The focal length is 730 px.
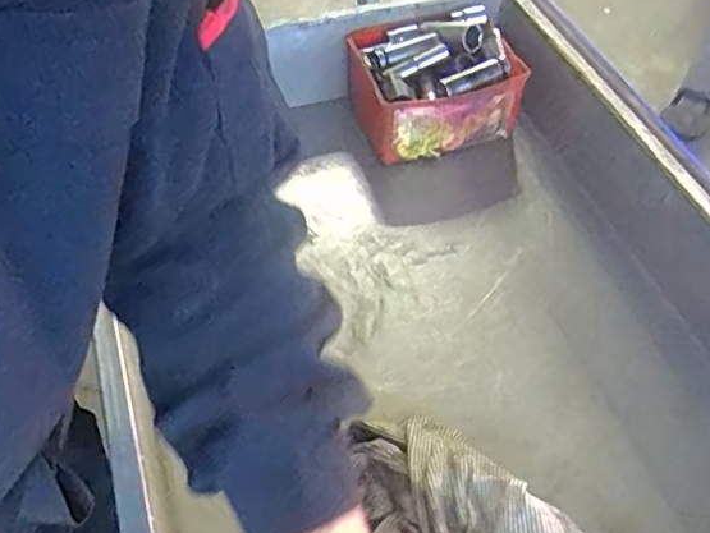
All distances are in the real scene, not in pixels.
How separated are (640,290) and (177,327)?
521 millimetres

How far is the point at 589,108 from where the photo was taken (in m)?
0.776

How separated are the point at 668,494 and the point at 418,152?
0.442 meters

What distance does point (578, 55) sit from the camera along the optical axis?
800 millimetres

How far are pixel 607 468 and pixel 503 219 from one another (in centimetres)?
30.0

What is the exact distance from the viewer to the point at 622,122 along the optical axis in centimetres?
73.2

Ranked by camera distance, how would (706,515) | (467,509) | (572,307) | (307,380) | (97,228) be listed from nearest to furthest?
(97,228) < (307,380) < (467,509) < (706,515) < (572,307)

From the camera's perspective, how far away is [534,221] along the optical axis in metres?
0.796

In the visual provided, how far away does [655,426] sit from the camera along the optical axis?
2.130 ft

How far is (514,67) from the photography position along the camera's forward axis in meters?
0.813

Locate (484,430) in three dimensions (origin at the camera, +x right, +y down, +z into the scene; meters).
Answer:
(0.114, 0.144, 0.642)

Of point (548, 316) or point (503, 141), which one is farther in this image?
point (503, 141)

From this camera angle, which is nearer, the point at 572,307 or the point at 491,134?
the point at 572,307

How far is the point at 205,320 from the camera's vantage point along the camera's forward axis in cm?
37.0

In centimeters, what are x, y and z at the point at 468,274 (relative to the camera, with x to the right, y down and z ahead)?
(11.6, 0.8, 74.0)

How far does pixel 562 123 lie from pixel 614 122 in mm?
99

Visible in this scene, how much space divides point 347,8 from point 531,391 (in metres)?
0.483

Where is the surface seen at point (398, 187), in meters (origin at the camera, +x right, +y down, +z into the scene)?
(0.050, -0.092, 0.841)

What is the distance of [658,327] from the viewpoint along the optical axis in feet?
2.347

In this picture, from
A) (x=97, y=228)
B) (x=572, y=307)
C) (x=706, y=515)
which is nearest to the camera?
(x=97, y=228)

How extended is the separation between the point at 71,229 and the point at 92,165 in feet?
0.085

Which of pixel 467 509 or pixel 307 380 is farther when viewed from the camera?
pixel 467 509

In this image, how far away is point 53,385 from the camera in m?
0.281
